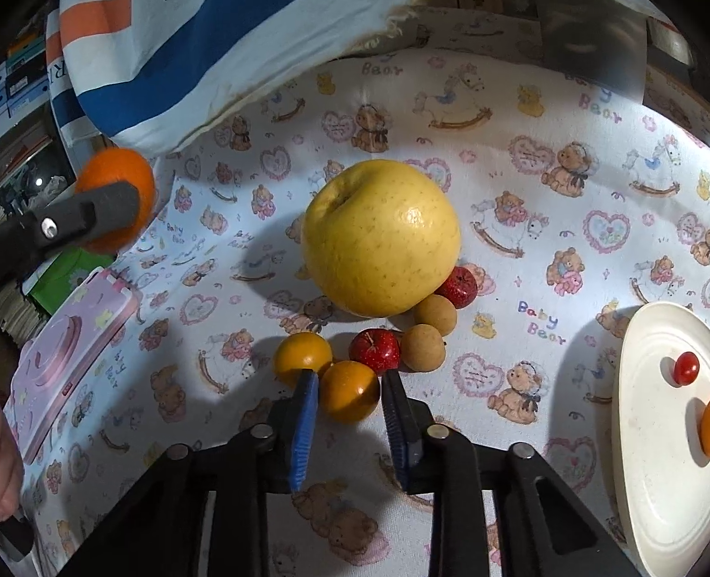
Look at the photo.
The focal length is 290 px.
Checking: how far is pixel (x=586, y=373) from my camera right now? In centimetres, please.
Close to 12.0 centimetres.

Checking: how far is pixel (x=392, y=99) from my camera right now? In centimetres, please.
Close to 14.8 centimetres.

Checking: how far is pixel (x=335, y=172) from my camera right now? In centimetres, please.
Close to 21.0 centimetres.

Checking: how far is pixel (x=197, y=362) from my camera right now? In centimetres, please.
Close to 16.1 centimetres.

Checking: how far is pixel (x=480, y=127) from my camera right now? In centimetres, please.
Close to 13.5 centimetres.

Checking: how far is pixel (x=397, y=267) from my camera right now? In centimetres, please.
Close to 12.0 centimetres.

